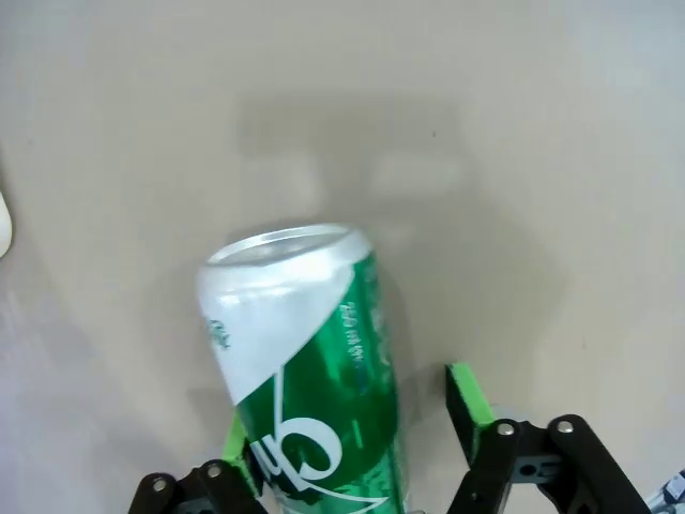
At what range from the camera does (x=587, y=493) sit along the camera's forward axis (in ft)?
0.250

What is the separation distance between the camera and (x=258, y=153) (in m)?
0.113

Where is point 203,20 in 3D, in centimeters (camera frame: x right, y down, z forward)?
(-4.2, -7.7, 10.0)

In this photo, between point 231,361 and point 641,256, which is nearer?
point 231,361

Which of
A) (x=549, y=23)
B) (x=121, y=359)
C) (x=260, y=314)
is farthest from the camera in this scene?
(x=121, y=359)

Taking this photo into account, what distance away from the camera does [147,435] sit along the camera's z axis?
0.457 feet

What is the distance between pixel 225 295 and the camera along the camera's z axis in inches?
3.38

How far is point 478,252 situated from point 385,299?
0.036 meters

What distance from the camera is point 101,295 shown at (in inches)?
4.80

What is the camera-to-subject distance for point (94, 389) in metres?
0.132

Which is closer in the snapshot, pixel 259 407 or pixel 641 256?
pixel 259 407

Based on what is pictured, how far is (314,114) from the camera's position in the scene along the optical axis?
4.38 inches

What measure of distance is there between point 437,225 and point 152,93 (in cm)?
10.2

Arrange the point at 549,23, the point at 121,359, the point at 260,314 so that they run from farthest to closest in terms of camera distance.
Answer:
the point at 121,359 > the point at 549,23 > the point at 260,314

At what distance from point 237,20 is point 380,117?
55 mm

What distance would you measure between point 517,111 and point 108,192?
14.0 cm

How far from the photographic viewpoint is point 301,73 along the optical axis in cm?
10.8

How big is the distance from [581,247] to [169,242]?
149mm

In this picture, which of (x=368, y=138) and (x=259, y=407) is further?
(x=368, y=138)

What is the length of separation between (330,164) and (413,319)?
0.059 m

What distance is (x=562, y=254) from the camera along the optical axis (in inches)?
5.05

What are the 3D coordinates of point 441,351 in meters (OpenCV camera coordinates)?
(0.038, 0.031, 0.135)

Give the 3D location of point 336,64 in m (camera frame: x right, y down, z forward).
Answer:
(0.000, -0.061, 0.107)
